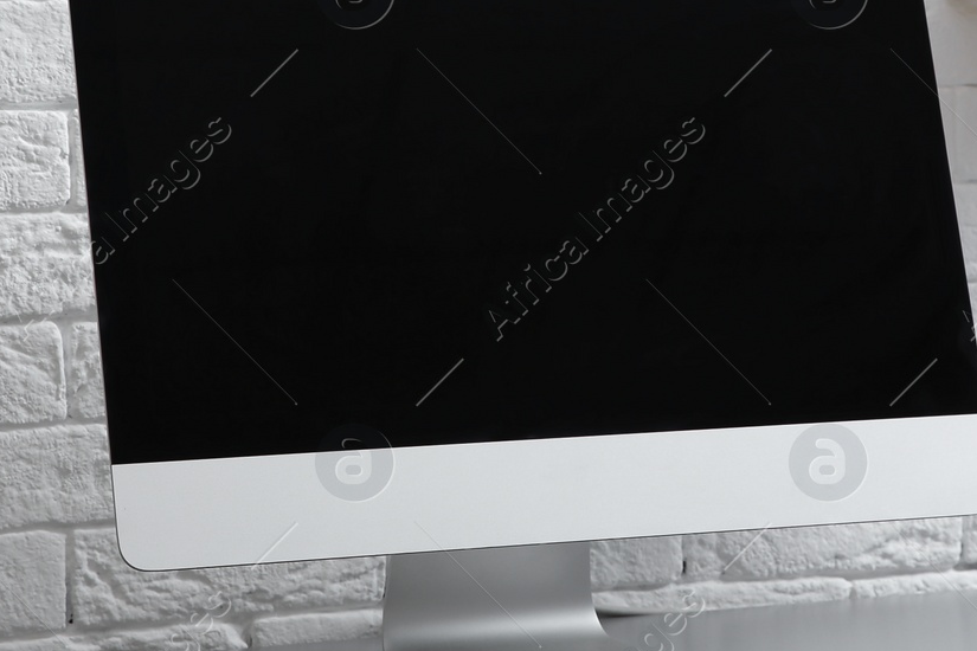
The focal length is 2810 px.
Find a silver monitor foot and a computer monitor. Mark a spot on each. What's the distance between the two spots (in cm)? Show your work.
Silver monitor foot: pixel (515, 630), depth ≈ 169.9 cm
Computer monitor: pixel (513, 255), depth ≈ 165.9 cm
Difference across the image ≈ 22.7 cm
Depth difference = 169.9 − 165.9 = 4.0 cm
Distance = √(difference across the image² + depth difference²) = √(22.7² + 4.0²) = 23.0 cm
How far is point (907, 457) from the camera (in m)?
1.687
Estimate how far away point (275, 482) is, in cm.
158.8
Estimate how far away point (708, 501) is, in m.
1.647
